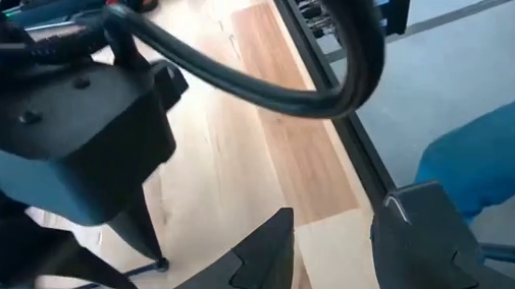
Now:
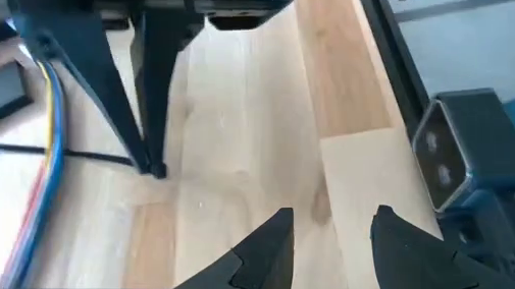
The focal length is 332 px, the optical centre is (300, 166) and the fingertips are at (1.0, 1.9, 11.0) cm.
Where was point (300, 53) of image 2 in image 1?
[263, 141]
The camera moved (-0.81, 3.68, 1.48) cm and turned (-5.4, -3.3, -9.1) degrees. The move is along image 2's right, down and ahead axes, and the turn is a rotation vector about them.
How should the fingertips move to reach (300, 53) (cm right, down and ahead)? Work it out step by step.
In image 1: (263, 141)
Lens distortion: small
Without the rotation = (263, 141) rotated by (5.4, 3.3, 9.1) degrees = (289, 105)
Disparity in y = 105 - 53 = 52 px
Pixels from centre = 105 - 166 = -61 px
Depth = (focal length · move down - pixels from centre · move ahead) / disparity = (332 · 3.68 - (-61) · 1.48) / 52 = (1221.76 - (-90.28)) / 52 = 1312.04 / 52 = 25.2 cm
Right of the camera = (x - centre x) · depth / focal length = (300 - 300) · 25.2 / 332 = 0.0 cm
Down from the camera = (y - centre y) · depth / focal length = (53 - 166) · 25.2 / 332 = -8.6 cm
From the fingertips = (right, down, depth) - fingertips = (0.0, -8.6, 25.2) - (1.0, 1.9, 11.0) = (-1.0, -10.5, 14.2) cm
Between the fingers? no
